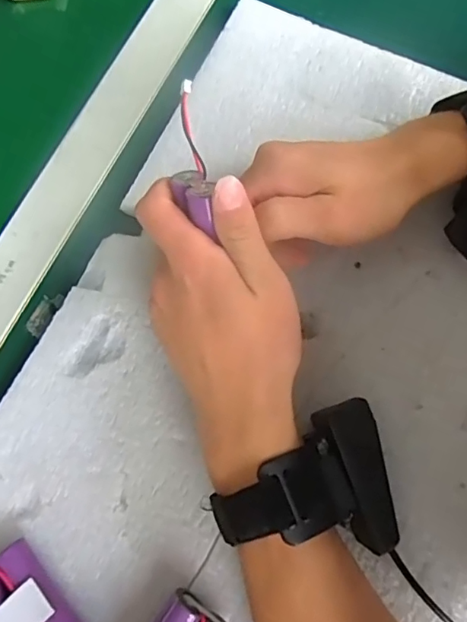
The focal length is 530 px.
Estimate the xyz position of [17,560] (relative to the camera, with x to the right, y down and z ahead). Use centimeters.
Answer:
(-11.1, 12.6, 28.6)

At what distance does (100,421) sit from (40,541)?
0.223 feet

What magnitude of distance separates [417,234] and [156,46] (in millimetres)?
224

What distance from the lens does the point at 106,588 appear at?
0.299m

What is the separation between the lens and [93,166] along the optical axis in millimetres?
347

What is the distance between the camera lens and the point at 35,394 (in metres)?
0.315

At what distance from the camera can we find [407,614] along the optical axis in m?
0.287

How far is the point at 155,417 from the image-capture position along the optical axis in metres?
0.310

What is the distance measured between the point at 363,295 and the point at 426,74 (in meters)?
0.154

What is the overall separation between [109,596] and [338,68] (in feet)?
1.132

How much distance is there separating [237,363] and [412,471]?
127 mm

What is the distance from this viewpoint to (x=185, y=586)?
0.292 m

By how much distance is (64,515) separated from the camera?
30.3 cm

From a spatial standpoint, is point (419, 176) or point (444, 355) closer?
point (419, 176)

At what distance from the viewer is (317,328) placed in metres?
0.319

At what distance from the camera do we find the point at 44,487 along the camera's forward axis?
0.306 metres

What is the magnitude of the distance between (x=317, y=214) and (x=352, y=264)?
7.7 centimetres

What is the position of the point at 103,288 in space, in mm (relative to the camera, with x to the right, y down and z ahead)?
(-80, -16, 327)

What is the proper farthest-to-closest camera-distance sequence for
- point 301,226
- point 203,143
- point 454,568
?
point 203,143 > point 454,568 > point 301,226

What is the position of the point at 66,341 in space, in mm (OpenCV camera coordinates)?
(-99, 16, 320)

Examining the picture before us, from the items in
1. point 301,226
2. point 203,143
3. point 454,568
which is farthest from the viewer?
point 203,143

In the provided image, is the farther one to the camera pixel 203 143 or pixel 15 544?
pixel 203 143
